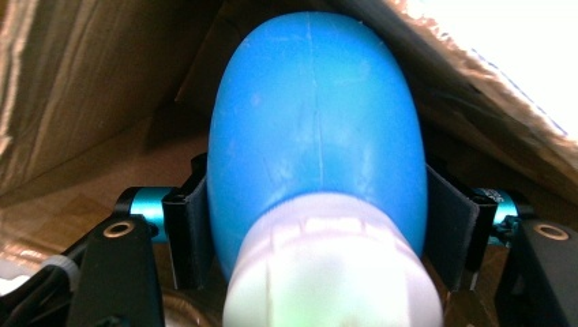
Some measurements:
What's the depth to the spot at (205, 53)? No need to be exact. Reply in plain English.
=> Around 21 cm.
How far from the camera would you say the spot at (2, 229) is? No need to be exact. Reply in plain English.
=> Looks like 7 cm.
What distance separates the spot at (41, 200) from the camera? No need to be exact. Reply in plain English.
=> 9 cm, roughly.
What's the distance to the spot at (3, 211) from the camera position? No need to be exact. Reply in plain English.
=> About 8 cm from the camera.
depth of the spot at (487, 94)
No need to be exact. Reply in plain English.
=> About 6 cm.
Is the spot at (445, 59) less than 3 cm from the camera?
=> no
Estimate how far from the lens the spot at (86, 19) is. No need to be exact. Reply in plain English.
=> Estimated at 7 cm.
